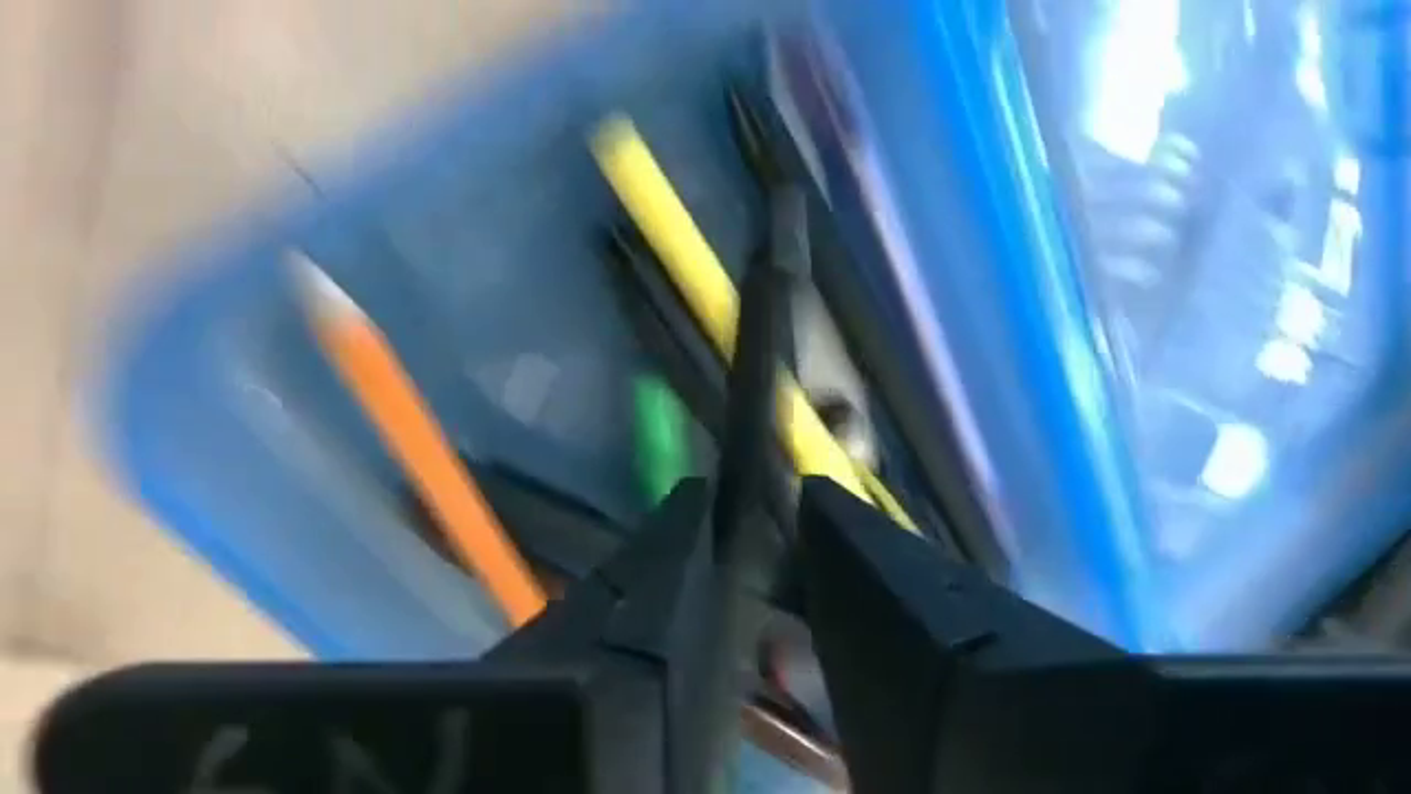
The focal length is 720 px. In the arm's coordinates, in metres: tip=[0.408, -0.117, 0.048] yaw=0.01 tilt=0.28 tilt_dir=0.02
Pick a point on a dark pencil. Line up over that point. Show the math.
Dark pencil: pixel (759, 331)
Spot straight below the gripper: (697, 416)
Offset right in the picture ≈ 0.011 m
Offset up in the picture ≈ 0.019 m
Picture right, in the arm's axes = (cos(yaw), sin(yaw)) = (cos(0.01), sin(0.01)) = (1.000, 0.010)
Picture up, in the arm's axes = (-sin(yaw), cos(yaw)) = (-0.010, 1.000)
Move = offset right × picture right + offset up × picture up = 0.011 × (1.000, 0.010) + 0.019 × (-0.010, 1.000) = (0.011, 0.019) m
New position = tip + move = (0.408, -0.117) + (0.011, 0.019) = (0.419, -0.098) m
Distance to move = √(0.011² + 0.019²) = 0.022 m
Lined up before moving (within 0.02 m)? 0.022 ≥ 0.02, so no
